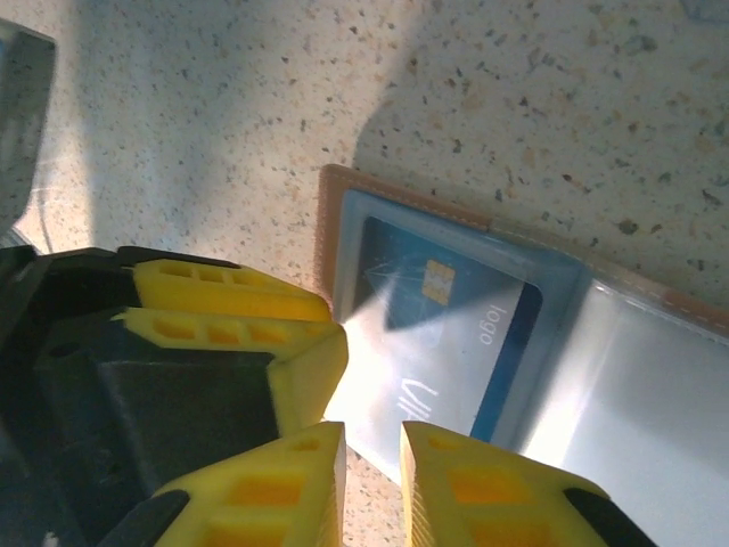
| the spot at pixel [661, 261] camera range (centimeters) | 9.6 |
| the spot at pixel [188, 106] camera range (centimeters) | 19.1 |
| the spot at pixel [535, 195] camera range (centimeters) | 10.9 |
| the spot at pixel [367, 333] camera range (centimeters) | 14.3 |
| the spot at pixel [579, 138] camera range (centimeters) | 9.9 |
